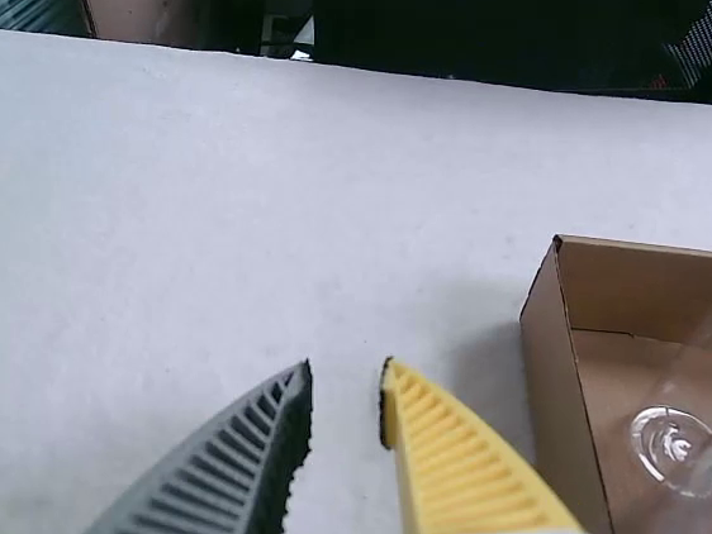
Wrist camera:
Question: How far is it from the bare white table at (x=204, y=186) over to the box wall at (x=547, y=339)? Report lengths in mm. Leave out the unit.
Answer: 201

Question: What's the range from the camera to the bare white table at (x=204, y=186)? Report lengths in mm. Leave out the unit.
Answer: 321

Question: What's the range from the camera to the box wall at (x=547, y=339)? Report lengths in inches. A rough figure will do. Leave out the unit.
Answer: 9

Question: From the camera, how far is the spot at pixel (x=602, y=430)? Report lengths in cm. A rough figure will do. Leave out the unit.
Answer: 23

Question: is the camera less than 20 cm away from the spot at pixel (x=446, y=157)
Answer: no

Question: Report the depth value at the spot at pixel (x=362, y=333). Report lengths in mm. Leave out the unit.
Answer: 256

